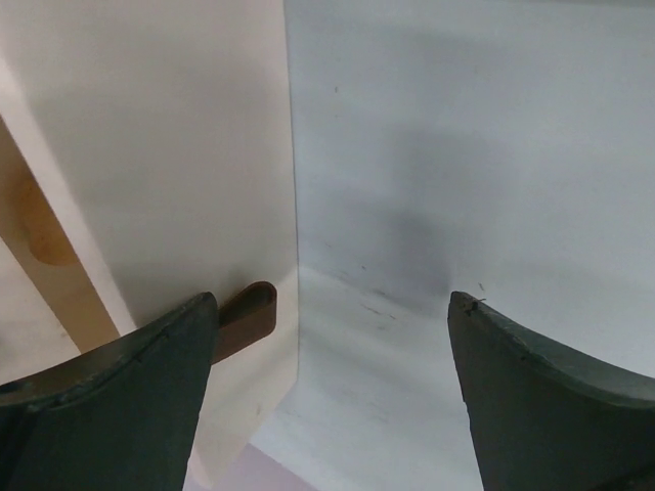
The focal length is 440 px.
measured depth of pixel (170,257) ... 12.8 centimeters
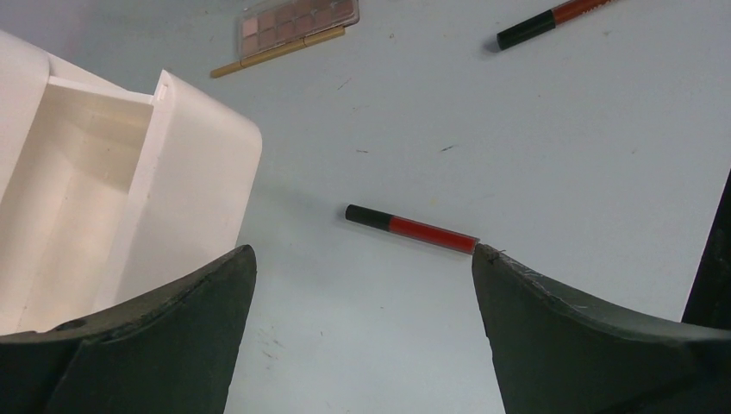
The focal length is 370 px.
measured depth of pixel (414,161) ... 29.2 centimeters
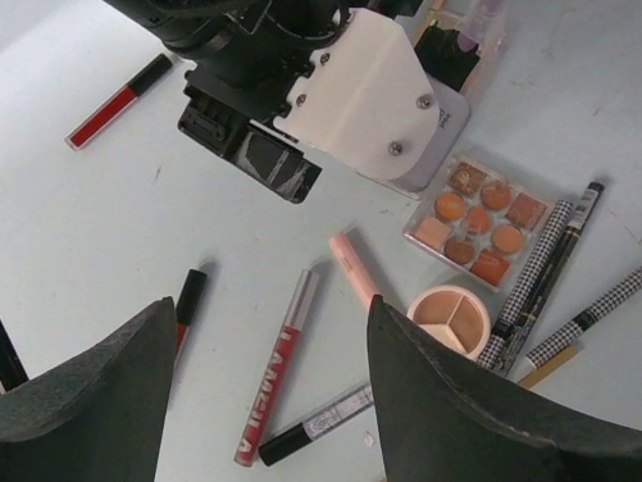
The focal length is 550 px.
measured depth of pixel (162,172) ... 41.2 centimeters
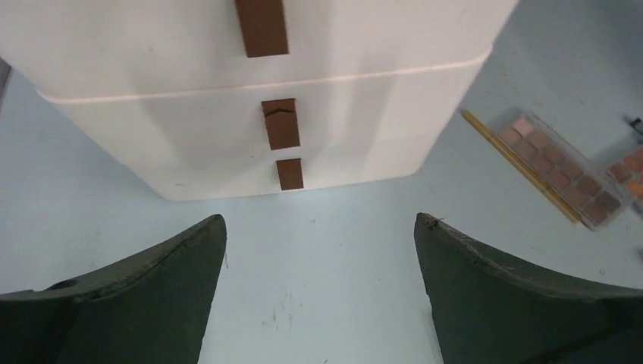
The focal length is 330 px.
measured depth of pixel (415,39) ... 16.2 centimeters
